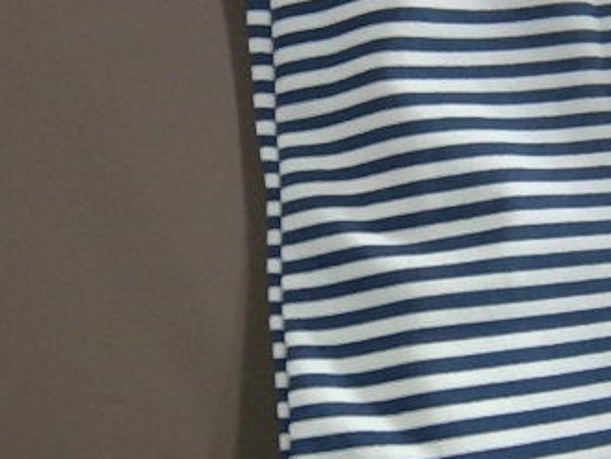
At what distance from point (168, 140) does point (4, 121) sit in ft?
0.116

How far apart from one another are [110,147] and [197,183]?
2.1cm

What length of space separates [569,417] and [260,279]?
7.4 centimetres

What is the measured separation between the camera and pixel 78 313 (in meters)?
0.180

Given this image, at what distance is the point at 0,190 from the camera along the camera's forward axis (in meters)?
0.184

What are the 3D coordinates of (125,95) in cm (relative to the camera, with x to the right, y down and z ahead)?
(-4.0, -3.0, 19.4)

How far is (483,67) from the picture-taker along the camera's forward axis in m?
0.212

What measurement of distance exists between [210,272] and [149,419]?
3.4 cm

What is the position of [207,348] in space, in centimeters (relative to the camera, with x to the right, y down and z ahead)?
(-2.1, 2.5, 18.2)

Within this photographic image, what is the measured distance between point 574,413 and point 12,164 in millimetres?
134

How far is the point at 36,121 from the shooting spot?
19.0 centimetres

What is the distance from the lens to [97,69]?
0.640 ft

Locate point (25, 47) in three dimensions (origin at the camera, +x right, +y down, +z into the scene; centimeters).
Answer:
(-6.2, -4.0, 19.4)

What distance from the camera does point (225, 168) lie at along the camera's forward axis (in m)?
0.194

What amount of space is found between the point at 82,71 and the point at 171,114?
0.86 inches

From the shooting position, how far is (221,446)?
17.7 cm

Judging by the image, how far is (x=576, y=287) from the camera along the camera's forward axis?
0.654 feet

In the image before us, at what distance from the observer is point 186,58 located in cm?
19.9
